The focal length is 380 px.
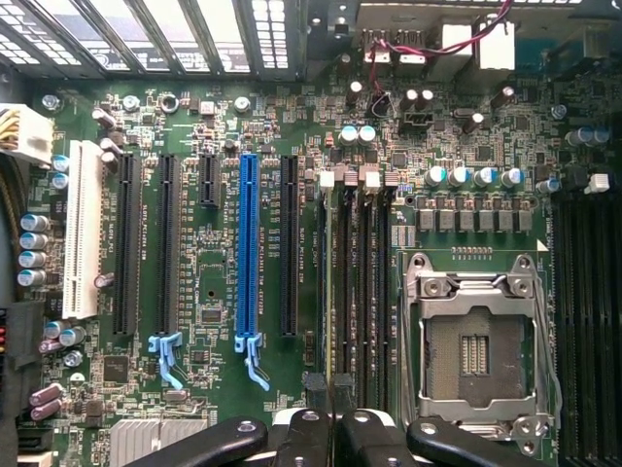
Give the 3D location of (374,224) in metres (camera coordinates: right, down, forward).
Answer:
(0.033, -0.007, 0.198)

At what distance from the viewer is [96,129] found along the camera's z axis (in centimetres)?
19.9

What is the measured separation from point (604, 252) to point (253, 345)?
18.8cm

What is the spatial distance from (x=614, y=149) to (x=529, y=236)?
6.9 centimetres

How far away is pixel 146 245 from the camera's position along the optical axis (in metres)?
0.196

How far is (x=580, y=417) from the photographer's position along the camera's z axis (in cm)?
19.4

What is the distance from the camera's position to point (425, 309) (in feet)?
0.626

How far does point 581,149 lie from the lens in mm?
206

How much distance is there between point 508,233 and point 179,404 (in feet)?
0.631

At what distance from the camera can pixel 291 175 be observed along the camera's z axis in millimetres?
194

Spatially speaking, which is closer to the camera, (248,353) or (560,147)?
(248,353)

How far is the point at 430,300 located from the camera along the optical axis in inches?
7.54

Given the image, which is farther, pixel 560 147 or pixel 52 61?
pixel 560 147

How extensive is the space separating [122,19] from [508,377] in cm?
24.4

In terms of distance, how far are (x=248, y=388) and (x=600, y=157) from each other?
0.225m

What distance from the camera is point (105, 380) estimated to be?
0.191 metres

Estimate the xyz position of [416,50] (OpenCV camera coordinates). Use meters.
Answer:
(0.051, -0.090, 0.183)

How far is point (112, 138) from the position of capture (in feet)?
0.648

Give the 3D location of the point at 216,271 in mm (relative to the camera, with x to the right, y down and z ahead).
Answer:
(-48, 17, 197)

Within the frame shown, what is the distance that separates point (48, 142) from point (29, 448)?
15.0 cm
